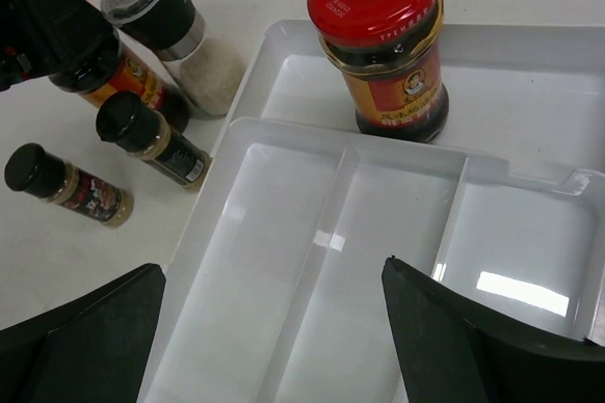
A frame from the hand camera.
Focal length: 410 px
the tray at (x=278, y=370) forward distance from tips along the approach axis (centimeters) ... 2.1
axial distance tip to the red-capped jar at (x=377, y=14) (centimeters) ... 11.6
depth to the black-capped jar at (x=35, y=172) (centimeters) ... 31.4
